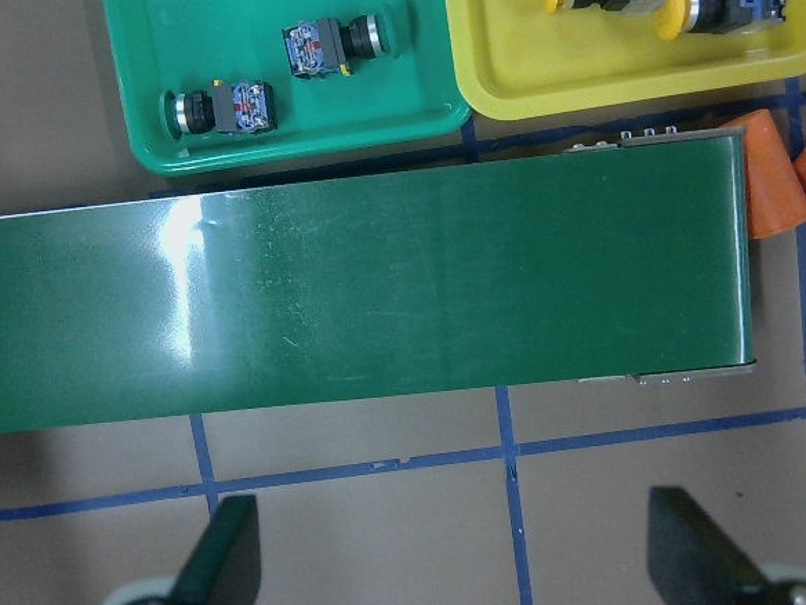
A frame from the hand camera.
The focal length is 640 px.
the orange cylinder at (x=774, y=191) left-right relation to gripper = right
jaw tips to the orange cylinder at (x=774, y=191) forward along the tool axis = 29 cm
